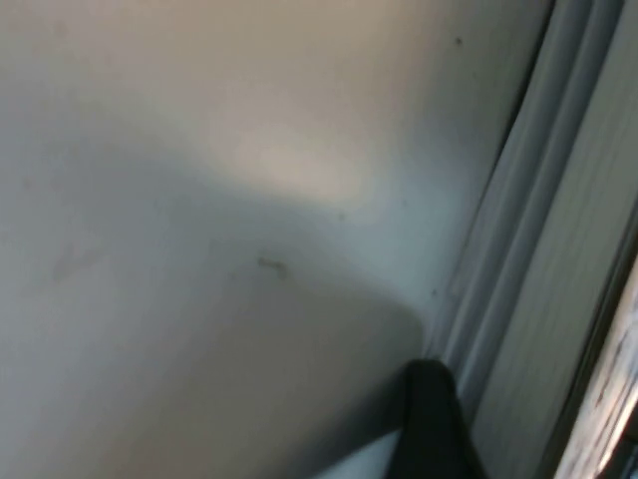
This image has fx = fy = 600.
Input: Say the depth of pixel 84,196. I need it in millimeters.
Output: 60 millimeters
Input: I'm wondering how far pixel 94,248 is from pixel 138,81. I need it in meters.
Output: 0.018 meters
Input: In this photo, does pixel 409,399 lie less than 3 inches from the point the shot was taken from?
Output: No
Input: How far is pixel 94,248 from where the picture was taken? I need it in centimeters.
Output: 6.2 centimeters
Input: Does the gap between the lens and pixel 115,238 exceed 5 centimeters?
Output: Yes
